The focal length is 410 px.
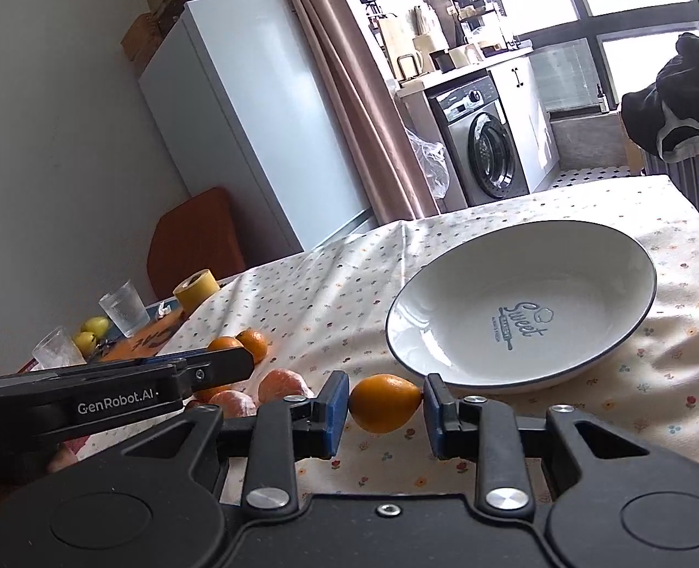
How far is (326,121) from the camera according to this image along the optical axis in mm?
1249

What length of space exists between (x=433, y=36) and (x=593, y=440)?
2324mm

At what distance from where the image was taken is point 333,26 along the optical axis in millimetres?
1162

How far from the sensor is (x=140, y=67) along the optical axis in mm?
1229

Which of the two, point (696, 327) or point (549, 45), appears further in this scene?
point (549, 45)

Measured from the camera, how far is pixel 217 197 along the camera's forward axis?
1.255 metres

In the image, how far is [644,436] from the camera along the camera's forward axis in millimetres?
166

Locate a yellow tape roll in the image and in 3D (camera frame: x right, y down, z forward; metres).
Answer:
[196,289], at (-0.267, 0.009, 0.674)

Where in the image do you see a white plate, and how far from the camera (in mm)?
(486, 272), 356 mm

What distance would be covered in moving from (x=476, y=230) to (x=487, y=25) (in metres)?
2.577

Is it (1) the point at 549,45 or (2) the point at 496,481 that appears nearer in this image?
(2) the point at 496,481

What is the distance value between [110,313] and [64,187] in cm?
75.8

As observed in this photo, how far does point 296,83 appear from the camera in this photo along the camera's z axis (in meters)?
1.164

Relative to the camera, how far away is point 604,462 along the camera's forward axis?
0.187 feet

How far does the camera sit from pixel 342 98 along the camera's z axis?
125.1 cm

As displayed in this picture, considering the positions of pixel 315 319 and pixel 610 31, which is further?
pixel 610 31

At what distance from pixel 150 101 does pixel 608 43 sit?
2.589 meters

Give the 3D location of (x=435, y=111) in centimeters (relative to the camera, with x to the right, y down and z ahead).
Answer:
(34.9, -72.7, 157.8)

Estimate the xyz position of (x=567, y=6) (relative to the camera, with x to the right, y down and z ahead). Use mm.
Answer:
(1358, -1816, 1898)
